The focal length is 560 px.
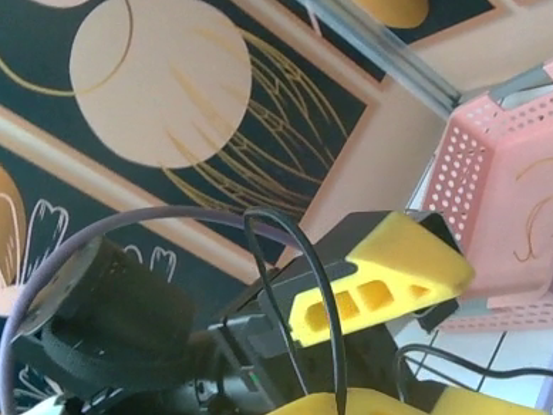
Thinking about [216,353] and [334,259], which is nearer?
[334,259]

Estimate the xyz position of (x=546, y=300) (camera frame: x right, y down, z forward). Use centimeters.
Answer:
(22.1, 7.6, 43.9)

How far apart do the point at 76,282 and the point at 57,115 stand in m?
0.587

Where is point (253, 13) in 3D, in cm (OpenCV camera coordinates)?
(-3.3, -29.3, 85.9)

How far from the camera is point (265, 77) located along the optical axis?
86.9cm

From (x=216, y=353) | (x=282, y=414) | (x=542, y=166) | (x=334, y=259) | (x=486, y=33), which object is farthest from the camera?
(x=486, y=33)

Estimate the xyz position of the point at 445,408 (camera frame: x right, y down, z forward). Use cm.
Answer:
(7.2, 8.6, 23.2)

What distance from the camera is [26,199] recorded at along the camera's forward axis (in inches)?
30.39

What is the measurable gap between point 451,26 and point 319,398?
0.796 meters

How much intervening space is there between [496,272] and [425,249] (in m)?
0.465

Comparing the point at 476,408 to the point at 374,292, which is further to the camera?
the point at 476,408

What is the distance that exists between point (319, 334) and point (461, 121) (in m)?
0.584

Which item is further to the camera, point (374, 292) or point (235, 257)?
point (235, 257)

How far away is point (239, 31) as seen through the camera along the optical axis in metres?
0.855

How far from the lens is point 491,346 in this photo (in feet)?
1.825

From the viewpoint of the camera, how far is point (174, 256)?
836 millimetres

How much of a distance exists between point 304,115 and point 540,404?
1.986ft

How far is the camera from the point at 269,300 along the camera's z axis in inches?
7.65

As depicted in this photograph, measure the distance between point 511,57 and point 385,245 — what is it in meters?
0.696

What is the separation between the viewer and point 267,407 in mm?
230

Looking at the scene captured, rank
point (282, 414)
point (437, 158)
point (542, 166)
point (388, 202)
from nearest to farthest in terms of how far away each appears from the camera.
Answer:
point (282, 414) < point (542, 166) < point (437, 158) < point (388, 202)

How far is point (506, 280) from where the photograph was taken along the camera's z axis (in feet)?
1.903

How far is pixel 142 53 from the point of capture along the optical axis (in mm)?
812
